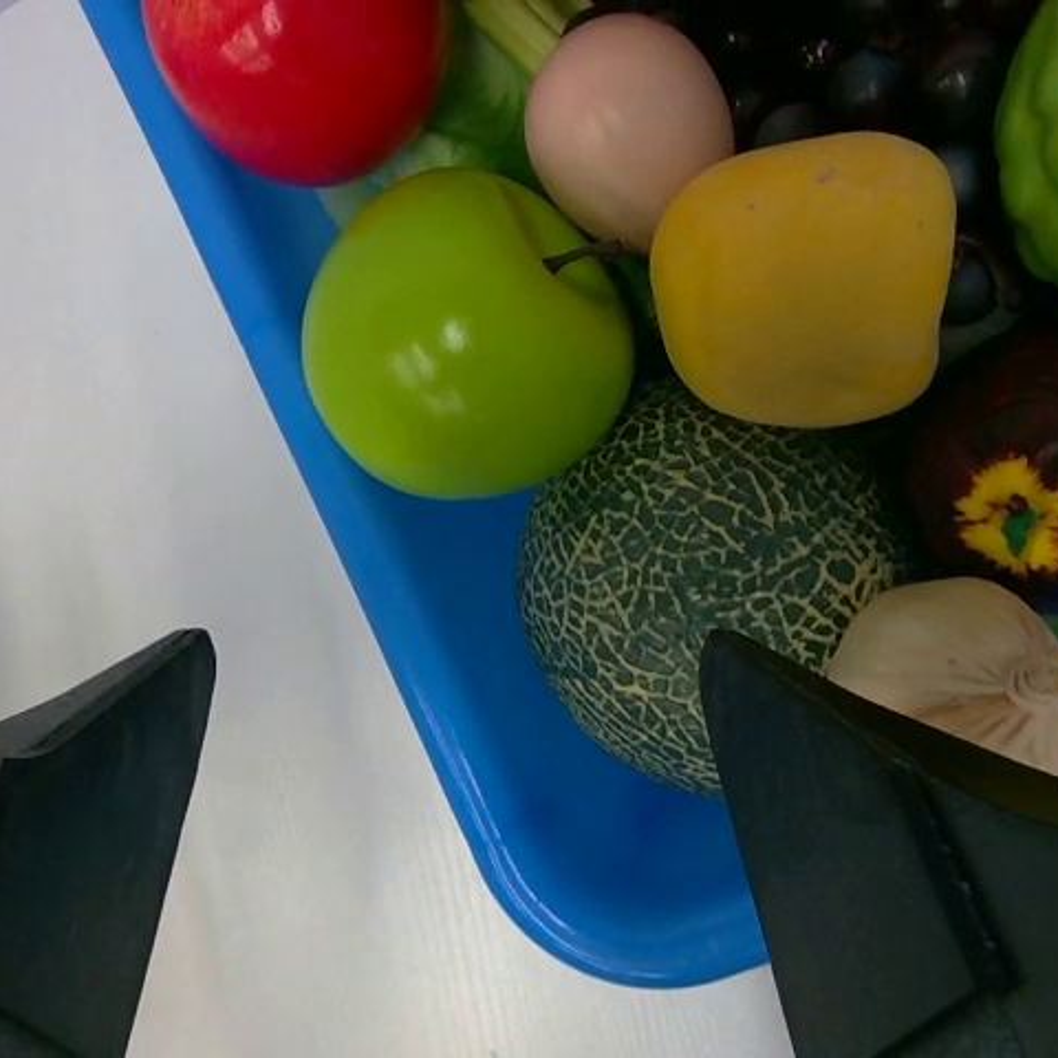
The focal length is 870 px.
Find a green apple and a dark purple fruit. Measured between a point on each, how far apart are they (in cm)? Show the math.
Green apple: pixel (455, 331), depth ≈ 18.8 cm
Dark purple fruit: pixel (1039, 474), depth ≈ 16.3 cm
Offset in the image plane ≈ 11.6 cm
Depth offset = 18.8 − 16.3 = 2.5 cm
Total distance = √(offset in the image plane² + depth offset²) = √(11.6² + 2.5²) = 11.9 cm
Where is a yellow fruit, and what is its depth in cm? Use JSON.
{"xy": [807, 276], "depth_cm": 16.8}
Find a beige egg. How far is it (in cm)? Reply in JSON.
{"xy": [627, 122], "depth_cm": 19.5}
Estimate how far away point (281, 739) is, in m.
0.370
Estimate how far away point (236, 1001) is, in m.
0.376
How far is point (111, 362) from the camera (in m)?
0.406
